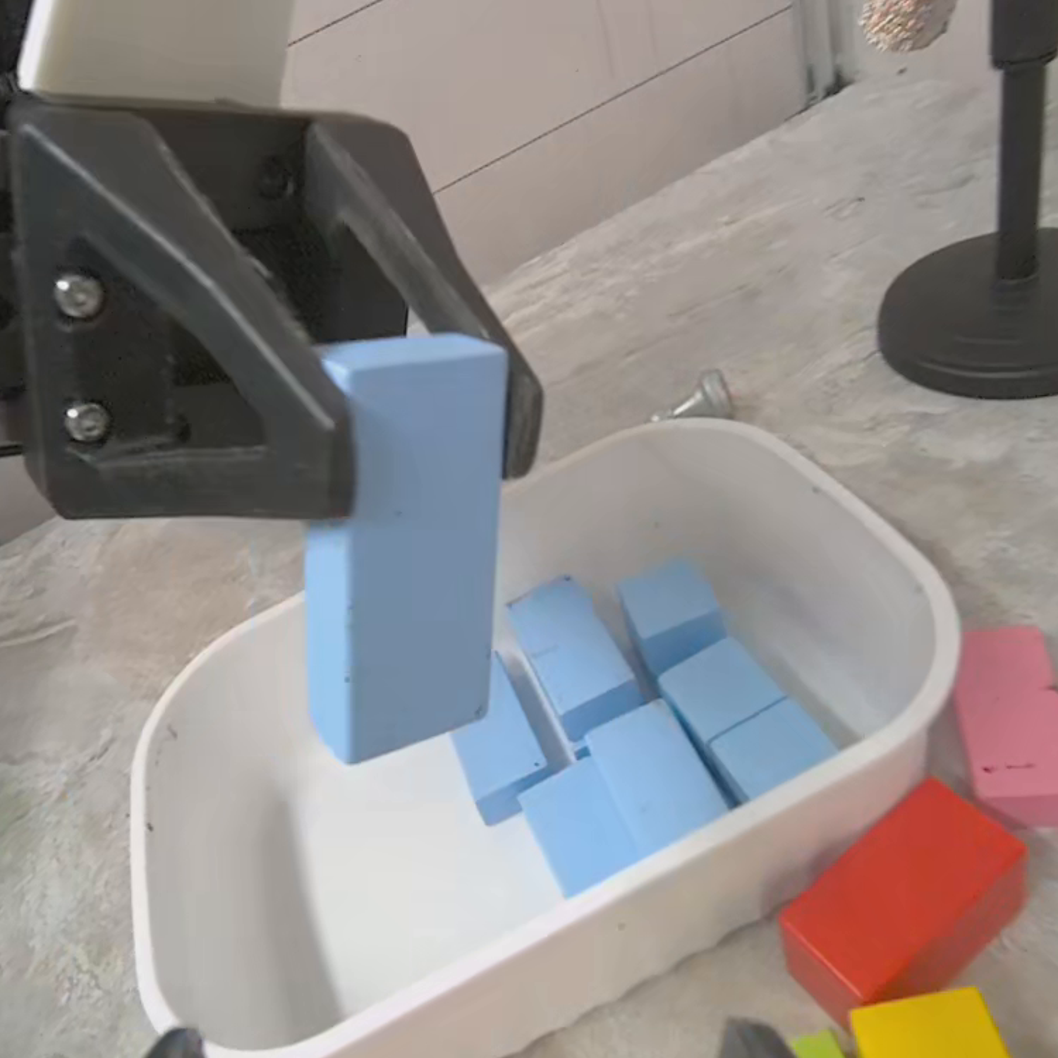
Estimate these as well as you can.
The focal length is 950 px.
Would the white plastic tray at (931, 642) appear on the left or right if this photo were shown mirrored? Left.
With the camera turning leftward, would whatever is at the centre of the current view leave the shot later or earlier than the white plastic tray at (931, 642)? Later.
